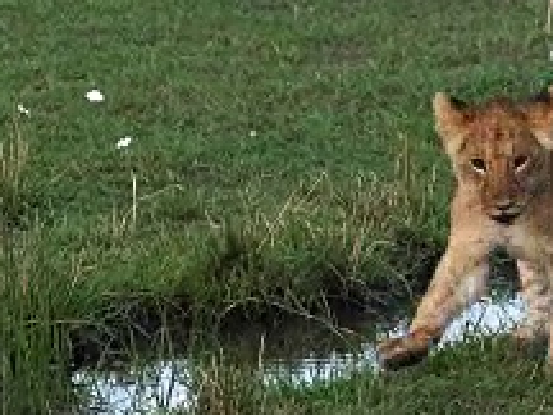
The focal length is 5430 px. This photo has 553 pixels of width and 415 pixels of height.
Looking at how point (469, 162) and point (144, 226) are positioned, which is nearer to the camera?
point (469, 162)

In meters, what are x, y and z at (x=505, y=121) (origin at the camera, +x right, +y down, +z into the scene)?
(0.72, -0.27, 17.01)

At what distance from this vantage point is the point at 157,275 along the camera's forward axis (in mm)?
18853

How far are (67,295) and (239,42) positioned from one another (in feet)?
33.4

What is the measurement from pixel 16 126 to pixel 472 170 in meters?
7.25

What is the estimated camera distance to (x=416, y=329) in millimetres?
17341

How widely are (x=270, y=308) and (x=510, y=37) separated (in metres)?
8.97

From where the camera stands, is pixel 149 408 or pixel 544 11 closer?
pixel 149 408

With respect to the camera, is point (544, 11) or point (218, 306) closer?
point (218, 306)

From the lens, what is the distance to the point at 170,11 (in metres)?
30.0

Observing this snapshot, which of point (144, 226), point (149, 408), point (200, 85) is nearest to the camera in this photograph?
point (149, 408)

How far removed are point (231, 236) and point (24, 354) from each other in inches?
74.6

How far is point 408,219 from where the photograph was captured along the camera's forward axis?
20067 mm

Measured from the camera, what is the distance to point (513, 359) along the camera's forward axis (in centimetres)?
1714

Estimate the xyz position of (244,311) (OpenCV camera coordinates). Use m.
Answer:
(-0.11, 0.36, 18.95)

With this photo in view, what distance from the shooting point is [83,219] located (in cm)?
2105

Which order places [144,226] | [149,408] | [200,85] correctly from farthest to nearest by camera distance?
[200,85] > [144,226] > [149,408]

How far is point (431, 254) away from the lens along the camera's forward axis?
1994cm

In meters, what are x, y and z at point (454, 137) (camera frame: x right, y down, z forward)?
(0.57, -0.22, 17.29)

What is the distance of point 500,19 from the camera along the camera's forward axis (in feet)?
94.9

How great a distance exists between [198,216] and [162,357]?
2.85 metres

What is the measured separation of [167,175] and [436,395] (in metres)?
6.12

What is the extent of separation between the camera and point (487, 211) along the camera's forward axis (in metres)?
17.0
